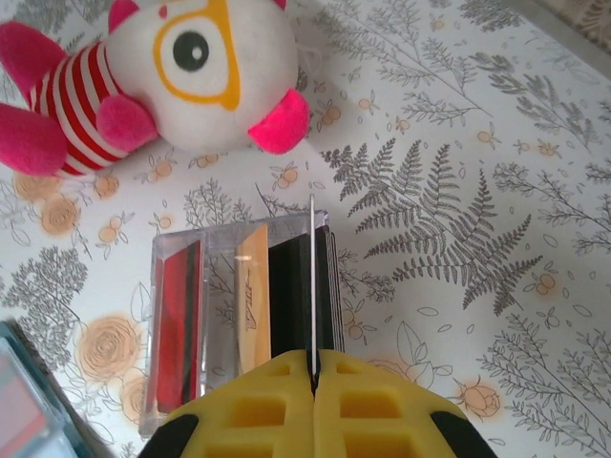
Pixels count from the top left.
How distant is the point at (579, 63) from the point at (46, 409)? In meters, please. ~0.432 metres
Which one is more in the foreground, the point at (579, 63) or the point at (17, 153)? the point at (17, 153)
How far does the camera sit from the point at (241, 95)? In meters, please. ~0.210 metres
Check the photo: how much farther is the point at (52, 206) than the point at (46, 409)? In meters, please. ~0.054 metres
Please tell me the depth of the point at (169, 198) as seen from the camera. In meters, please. ~0.268 metres
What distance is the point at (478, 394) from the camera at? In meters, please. ~0.212 metres
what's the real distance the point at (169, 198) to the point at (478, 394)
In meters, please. ~0.236 metres
